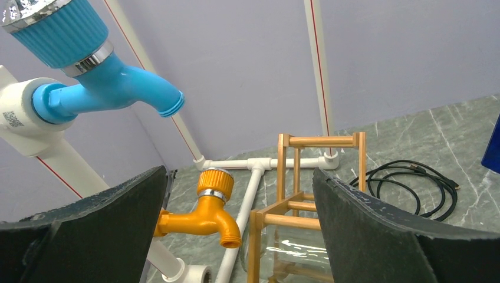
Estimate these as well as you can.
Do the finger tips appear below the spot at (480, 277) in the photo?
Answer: No.
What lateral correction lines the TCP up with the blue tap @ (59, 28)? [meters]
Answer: Probably 0.081 m left.
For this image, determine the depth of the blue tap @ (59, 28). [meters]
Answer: Roughly 0.115 m.
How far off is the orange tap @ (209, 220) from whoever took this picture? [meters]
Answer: I'd estimate 0.247 m.
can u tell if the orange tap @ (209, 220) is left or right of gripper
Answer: Should be left.
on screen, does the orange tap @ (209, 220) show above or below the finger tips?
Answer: In the image, the orange tap @ (209, 220) is below the finger tips.
